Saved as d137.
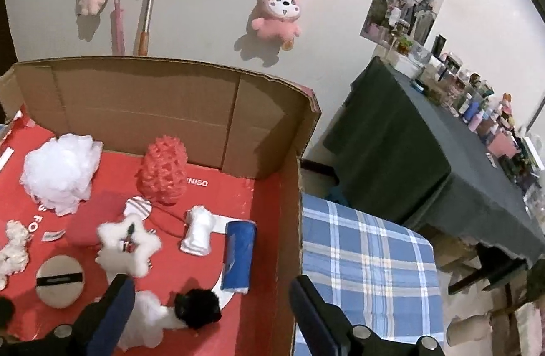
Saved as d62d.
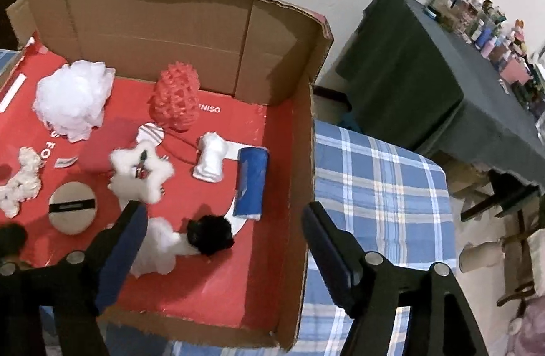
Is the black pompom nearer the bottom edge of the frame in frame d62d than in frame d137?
no
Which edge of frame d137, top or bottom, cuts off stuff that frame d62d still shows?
bottom
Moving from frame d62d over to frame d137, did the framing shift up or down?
up
